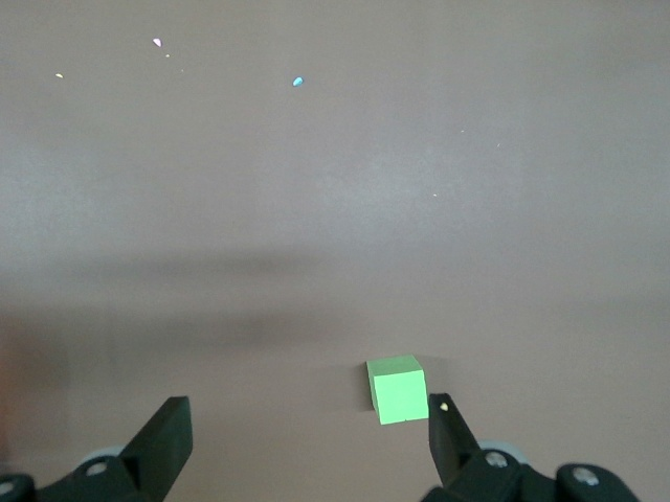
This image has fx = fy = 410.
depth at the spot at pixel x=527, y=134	51.1 cm
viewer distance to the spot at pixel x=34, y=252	50.2 cm
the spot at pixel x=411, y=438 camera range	53.8 cm
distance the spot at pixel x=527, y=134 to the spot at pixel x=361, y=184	22.0 cm
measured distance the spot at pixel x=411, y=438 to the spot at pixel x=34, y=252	54.1 cm
